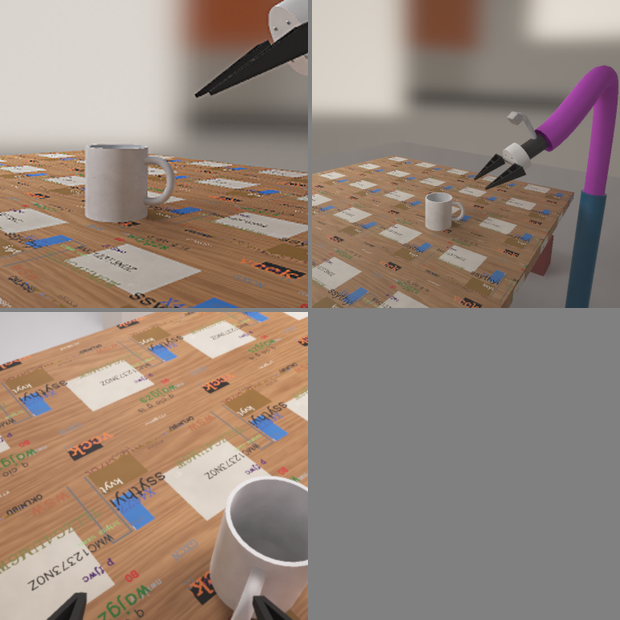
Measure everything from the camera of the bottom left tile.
Need the left-right offset of the mug wrt the fingertips. Answer in inches. Return JSON. Use signs: + is left. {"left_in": -3.8}
